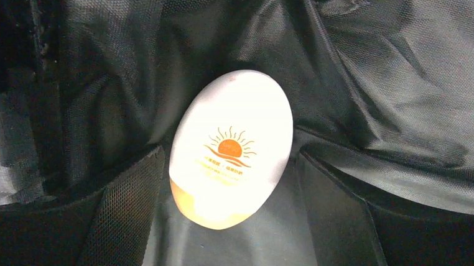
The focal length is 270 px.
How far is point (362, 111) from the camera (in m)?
0.125
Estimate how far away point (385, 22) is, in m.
0.111
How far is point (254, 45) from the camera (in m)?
0.128
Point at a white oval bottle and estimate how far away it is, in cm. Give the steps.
Pixel: (232, 141)
Edge pixels: (198, 224), (263, 73)
Size in the image = sqrt((263 - 198)^2 + (224 - 73)^2) = 164 px
True size ≈ 8.4 cm
Depth = focal length * true size / size in the image = 270 * 8.4 / 164 = 13.8 cm
